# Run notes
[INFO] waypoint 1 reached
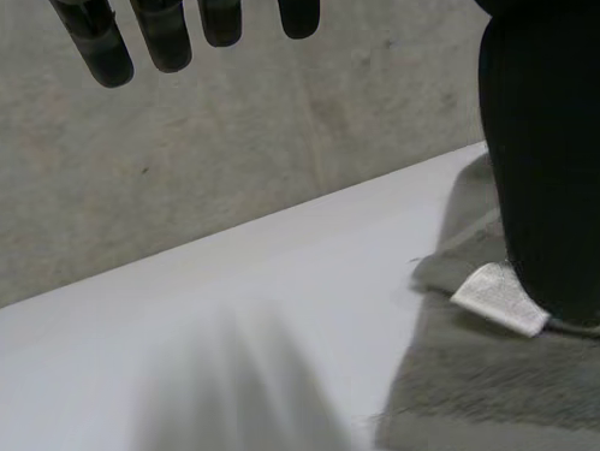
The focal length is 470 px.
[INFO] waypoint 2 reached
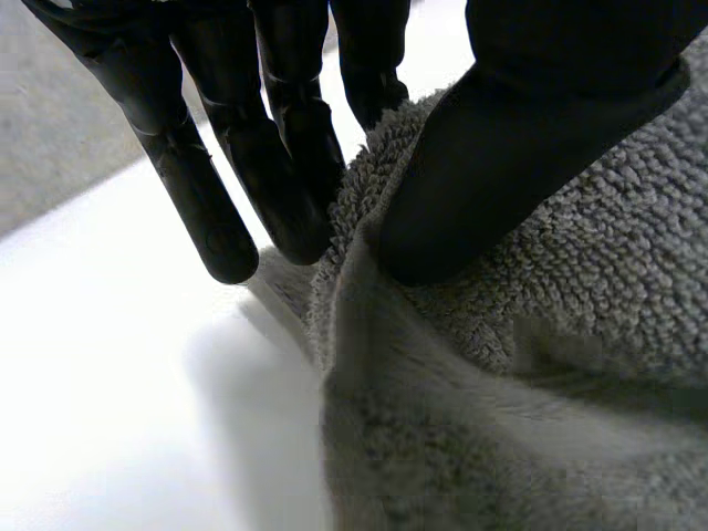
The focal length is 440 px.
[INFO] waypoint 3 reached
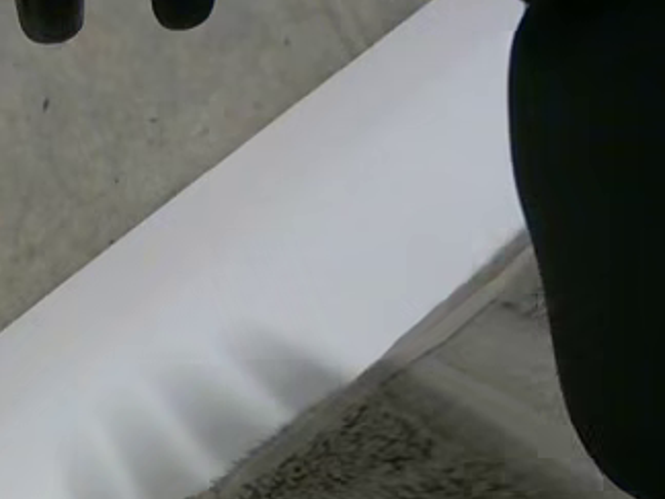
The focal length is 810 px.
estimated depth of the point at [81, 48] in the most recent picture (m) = 0.523
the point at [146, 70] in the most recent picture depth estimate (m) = 0.535
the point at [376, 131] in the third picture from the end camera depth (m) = 0.635
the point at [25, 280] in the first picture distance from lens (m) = 0.546
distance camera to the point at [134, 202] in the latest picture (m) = 0.526
